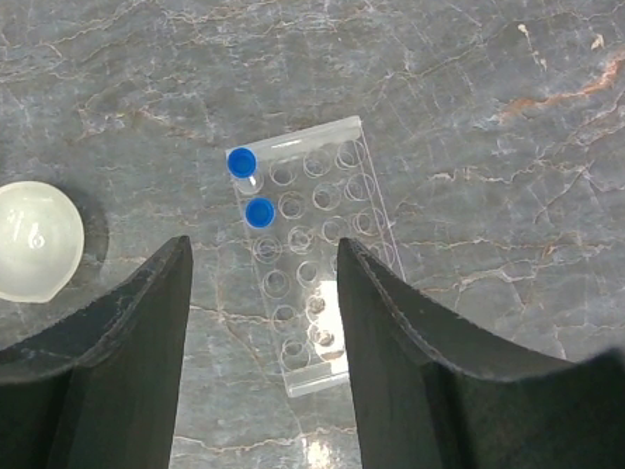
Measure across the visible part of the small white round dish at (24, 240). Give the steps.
True size ≈ 6.5 cm
Edges: (23, 181), (23, 302)
Size in the image = 302 - 181 = 121 px
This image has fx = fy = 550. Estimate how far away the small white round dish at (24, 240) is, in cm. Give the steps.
Distance from the camera = focal length · true size / size in the image = 550 · 6.5 / 121 = 29.5 cm
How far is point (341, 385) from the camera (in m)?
0.311
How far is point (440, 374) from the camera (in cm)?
6.2
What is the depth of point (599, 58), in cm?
34.0
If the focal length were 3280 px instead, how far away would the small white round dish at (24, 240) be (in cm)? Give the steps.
Distance from the camera = focal length · true size / size in the image = 3280 · 6.5 / 121 = 176.2 cm
